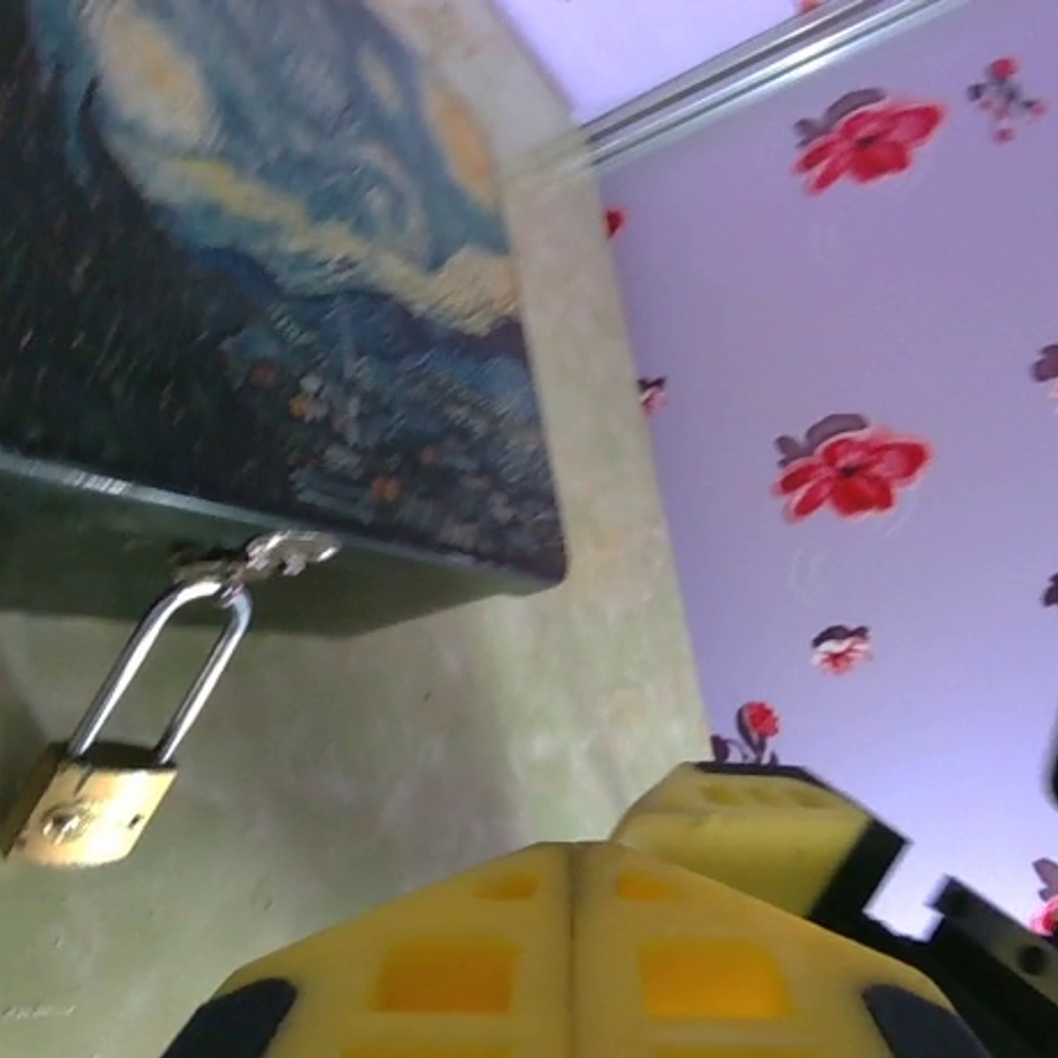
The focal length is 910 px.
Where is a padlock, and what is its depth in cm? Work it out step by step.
Position in the image: (90, 794)
Endpoints: (49, 862), (225, 580)
Size in pixels = sqrt((225 - 49)^2 + (862 - 580)^2) = 332 px
Physical size ≈ 7.3 cm
Depth = focal length * physical size / size in pixels = 910 * 7.3 / 332 = 20.0 cm
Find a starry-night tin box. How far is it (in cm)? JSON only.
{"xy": [178, 286], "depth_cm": 16.9}
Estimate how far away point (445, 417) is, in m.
0.247
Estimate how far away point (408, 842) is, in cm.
32.0
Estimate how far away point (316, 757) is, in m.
0.291
